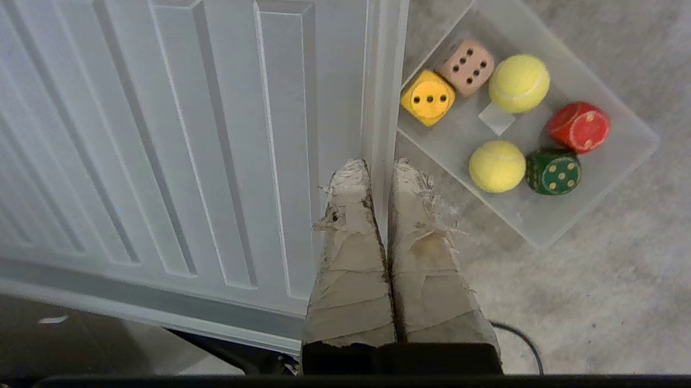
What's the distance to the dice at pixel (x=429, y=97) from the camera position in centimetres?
40.9 cm.
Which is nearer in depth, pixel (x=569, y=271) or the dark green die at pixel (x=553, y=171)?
The dark green die at pixel (x=553, y=171).
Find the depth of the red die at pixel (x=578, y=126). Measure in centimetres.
40.7 cm.
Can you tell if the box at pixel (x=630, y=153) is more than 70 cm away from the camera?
Nope.
